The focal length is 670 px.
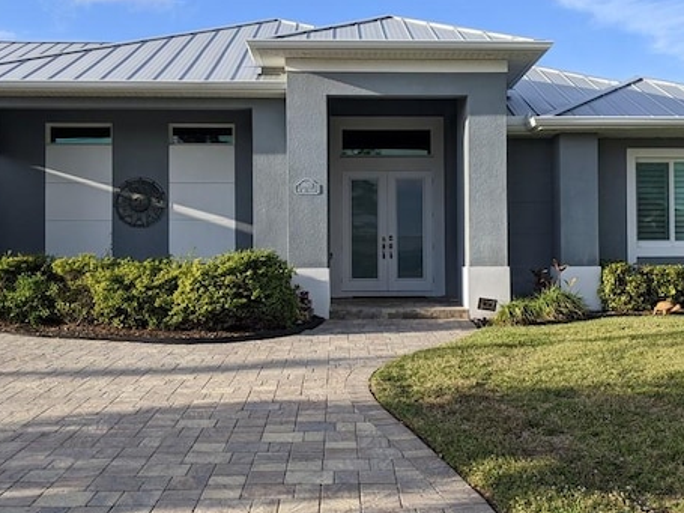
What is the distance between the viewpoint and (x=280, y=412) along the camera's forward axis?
19.2 ft

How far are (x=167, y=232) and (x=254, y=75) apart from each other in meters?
3.36

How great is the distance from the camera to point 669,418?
5.15 m

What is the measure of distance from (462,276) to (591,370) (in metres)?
4.96

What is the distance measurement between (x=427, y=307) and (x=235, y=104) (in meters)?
4.84

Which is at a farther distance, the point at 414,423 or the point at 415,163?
the point at 415,163

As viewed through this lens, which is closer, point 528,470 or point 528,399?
point 528,470

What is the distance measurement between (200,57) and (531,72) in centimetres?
739

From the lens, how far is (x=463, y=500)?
12.8ft

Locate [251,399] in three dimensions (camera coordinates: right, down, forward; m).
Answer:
(-0.83, 1.32, 6.31)

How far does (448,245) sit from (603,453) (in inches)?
335

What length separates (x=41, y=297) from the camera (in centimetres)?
1033

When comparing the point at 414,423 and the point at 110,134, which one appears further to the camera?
the point at 110,134

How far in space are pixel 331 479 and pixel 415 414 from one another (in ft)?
4.74

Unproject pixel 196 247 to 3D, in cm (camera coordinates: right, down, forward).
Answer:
(-274, -18, 1281)

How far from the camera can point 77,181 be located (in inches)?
508

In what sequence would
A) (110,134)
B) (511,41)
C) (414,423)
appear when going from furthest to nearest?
1. (110,134)
2. (511,41)
3. (414,423)

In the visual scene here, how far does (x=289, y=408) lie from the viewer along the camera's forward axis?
598 centimetres

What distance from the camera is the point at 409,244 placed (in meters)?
13.2

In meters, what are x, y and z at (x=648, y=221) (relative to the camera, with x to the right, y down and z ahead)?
(5.79, -0.65, 12.34)

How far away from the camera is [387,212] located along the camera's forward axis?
43.5 feet

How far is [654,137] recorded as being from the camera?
1210cm

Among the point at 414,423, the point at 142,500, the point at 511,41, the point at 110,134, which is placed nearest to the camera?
the point at 142,500
